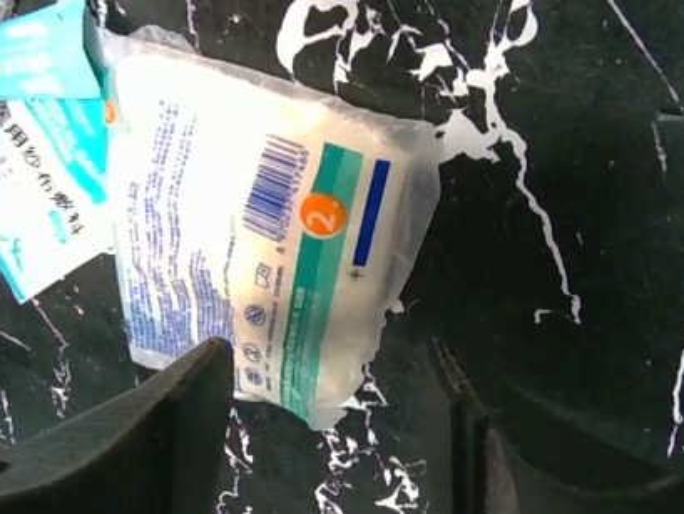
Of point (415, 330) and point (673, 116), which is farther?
point (415, 330)

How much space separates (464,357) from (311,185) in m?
0.058

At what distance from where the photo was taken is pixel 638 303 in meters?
0.134

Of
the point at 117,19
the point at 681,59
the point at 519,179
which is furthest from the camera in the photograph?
the point at 117,19

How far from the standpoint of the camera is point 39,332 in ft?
0.790

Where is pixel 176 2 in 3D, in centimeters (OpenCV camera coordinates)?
(-3.8, -5.8, 15.2)

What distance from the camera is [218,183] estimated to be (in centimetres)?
14.8

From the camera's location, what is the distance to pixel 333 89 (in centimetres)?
14.4

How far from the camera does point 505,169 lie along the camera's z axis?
0.134 m

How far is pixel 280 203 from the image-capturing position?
0.462 feet

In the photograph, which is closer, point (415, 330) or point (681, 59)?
point (681, 59)

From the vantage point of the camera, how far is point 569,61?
119mm

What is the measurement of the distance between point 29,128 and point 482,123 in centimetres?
13.0

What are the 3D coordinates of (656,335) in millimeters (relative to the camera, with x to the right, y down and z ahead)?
(66, 16, 135)

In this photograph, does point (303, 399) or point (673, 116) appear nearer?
point (673, 116)

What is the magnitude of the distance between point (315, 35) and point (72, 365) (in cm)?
16.2

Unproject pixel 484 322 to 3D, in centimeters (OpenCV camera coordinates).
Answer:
(3.3, 1.5, 15.2)

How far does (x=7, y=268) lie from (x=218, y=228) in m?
0.111

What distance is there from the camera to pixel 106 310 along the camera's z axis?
8.50 inches

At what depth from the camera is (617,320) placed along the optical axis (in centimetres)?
13.7

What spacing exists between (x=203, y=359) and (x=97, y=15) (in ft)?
0.308

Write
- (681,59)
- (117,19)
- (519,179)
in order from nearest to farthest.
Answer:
(681,59) → (519,179) → (117,19)

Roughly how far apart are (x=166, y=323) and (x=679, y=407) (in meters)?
0.131
